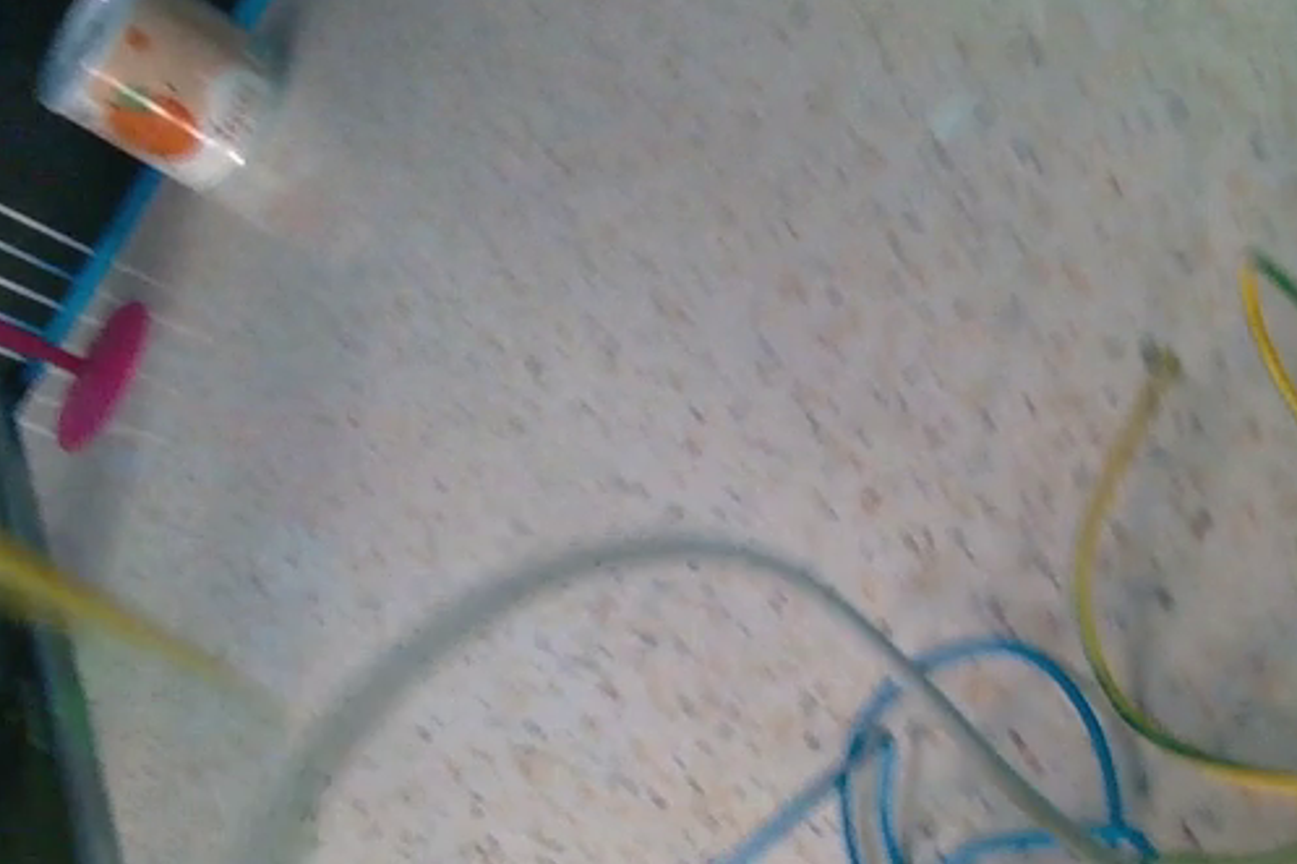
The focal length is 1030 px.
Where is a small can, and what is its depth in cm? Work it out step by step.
Pixel: (152, 66)
Endpoints: (122, 147), (204, 1)
Size in the image = √((204 − 122)² + (147 − 1)²) = 167 px
Physical size ≈ 6.8 cm
Depth = focal length × physical size / size in the image = 1030 × 6.8 / 167 = 41.9 cm
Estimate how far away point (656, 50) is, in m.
0.271
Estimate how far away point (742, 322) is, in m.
0.215
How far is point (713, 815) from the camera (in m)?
0.178
